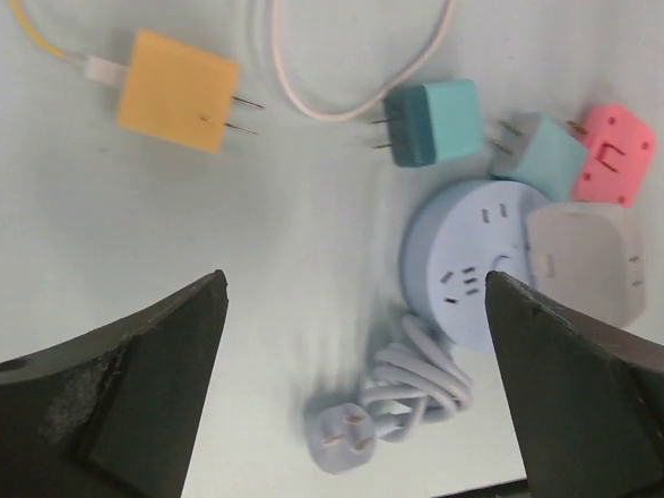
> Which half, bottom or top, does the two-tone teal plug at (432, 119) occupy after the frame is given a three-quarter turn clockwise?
top
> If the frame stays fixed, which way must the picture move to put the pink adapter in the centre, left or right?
left
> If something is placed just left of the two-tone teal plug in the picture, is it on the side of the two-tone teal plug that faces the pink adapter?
no
